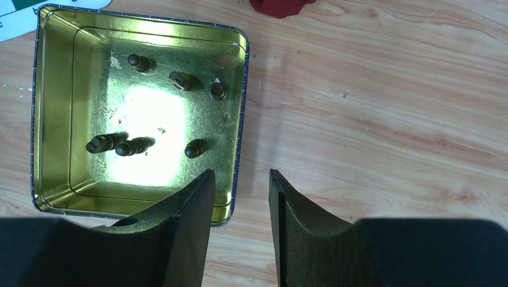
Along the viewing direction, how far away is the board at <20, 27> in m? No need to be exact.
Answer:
approximately 0.25 m
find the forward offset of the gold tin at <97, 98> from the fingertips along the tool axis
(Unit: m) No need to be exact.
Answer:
approximately 0.12 m
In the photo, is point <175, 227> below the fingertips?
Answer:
yes
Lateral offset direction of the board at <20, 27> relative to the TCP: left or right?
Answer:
left
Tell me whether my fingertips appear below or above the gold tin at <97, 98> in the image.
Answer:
below
